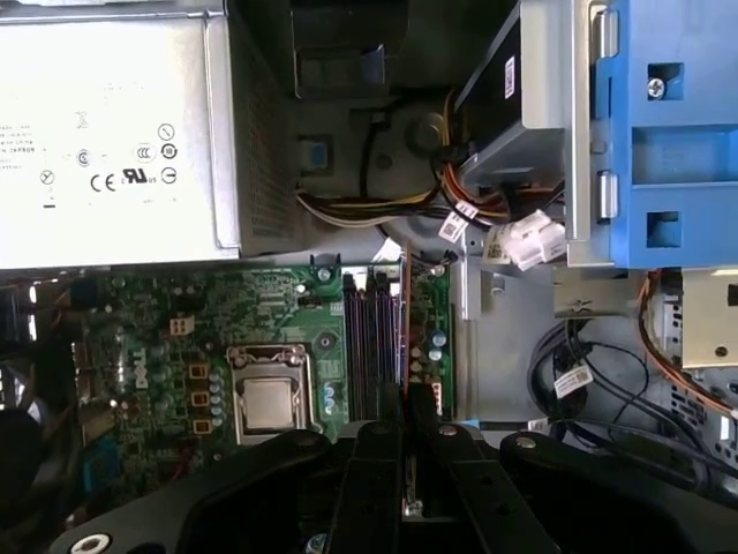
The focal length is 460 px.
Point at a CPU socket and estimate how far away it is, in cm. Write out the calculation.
Position in the image: (272, 374)
Endpoints: (233, 396), (311, 387)
Span in the image = sqrt((311 - 233)**2 + (396 - 387)**2) = 79 px
Physical span ~ 5.0 cm
Depth = focal length * physical span / span in the image = 460 * 5.0 / 79 = 29.1 cm
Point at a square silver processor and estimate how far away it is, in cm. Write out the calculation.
Position in the image: (268, 397)
Endpoints: (242, 406), (292, 402)
Span in the image = sqrt((292 - 242)**2 + (406 - 402)**2) = 50 px
Physical span ~ 3.3 cm
Depth = focal length * physical span / span in the image = 460 * 3.3 / 50 = 30.4 cm
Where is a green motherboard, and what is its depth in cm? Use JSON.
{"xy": [209, 360], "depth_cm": 29.5}
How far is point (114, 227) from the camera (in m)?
0.146
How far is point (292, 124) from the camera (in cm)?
28.1
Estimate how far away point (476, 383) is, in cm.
31.5
